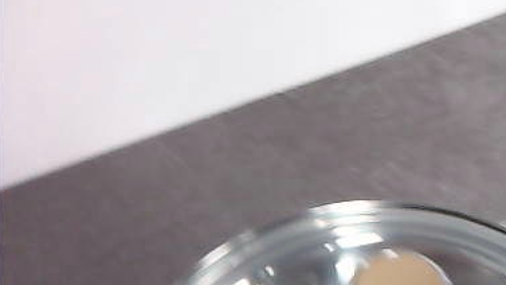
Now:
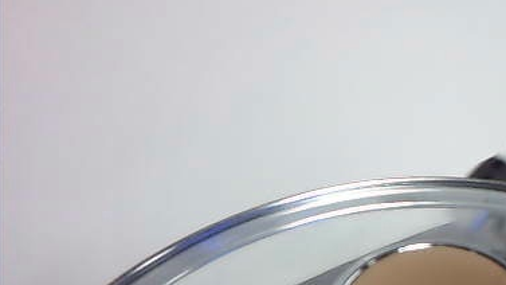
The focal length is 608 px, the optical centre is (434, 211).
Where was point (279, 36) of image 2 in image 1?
out of view
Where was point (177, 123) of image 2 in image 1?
out of view
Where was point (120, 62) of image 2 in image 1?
out of view
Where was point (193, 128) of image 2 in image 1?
out of view
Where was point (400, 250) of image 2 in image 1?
moved
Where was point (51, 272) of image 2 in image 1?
out of view
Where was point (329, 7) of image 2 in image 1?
out of view
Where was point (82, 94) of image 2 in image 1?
out of view
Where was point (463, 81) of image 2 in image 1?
out of view
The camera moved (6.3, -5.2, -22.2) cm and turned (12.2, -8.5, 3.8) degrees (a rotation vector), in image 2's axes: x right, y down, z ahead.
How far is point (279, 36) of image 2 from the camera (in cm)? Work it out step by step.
Same point in image 1: out of view, so can't triangulate
Depth by eye ≈ 81.2 cm
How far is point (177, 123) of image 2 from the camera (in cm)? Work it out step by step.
Same point in image 1: out of view, so can't triangulate
Depth by eye ≈ 76.3 cm
